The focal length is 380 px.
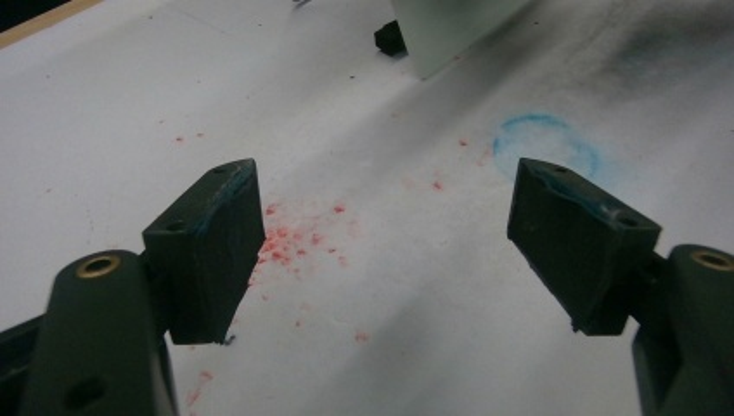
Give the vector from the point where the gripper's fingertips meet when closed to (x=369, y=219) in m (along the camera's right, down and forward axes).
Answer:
(-0.004, 0.009, 0.059)

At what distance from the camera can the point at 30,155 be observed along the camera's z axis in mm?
224

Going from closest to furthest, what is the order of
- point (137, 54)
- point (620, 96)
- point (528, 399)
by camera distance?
point (528, 399), point (620, 96), point (137, 54)

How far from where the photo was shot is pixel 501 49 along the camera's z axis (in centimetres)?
22.6

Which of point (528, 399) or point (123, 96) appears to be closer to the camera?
point (528, 399)

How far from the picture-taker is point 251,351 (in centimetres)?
13.9

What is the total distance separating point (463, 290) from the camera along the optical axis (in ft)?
0.468

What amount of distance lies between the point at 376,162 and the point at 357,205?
2.7 cm

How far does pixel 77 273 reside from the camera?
0.232ft

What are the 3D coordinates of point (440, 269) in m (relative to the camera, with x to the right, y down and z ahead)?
(0.029, 0.024, 0.149)

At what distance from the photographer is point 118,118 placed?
0.235 meters

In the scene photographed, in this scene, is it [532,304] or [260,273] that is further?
[260,273]

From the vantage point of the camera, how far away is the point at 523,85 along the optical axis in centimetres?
20.4

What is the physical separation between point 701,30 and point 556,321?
0.203 meters

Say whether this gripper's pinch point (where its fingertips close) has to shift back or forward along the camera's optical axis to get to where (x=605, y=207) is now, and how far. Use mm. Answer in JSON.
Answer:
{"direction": "back", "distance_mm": 29}

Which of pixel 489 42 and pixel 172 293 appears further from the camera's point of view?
pixel 489 42

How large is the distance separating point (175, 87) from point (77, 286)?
0.711 ft

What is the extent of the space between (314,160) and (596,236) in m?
0.140

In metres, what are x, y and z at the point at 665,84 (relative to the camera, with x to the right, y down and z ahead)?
(0.153, -0.064, 0.191)

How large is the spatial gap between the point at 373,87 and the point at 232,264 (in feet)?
0.522

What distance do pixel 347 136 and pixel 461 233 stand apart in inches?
3.20

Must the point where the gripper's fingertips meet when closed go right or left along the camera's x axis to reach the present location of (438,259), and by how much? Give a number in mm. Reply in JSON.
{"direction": "right", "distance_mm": 24}

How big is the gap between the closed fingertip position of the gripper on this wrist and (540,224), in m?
0.042

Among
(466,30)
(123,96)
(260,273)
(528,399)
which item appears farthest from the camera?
(123,96)

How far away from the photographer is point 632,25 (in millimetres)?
223

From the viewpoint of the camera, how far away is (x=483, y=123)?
19.2 cm

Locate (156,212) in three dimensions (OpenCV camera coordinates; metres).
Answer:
(-0.104, 0.002, 0.185)
